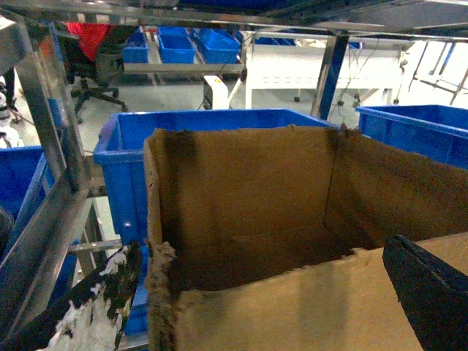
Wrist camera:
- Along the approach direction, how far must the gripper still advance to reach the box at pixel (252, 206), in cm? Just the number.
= 31.9
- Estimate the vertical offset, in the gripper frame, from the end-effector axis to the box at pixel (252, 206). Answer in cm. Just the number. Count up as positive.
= -21.0
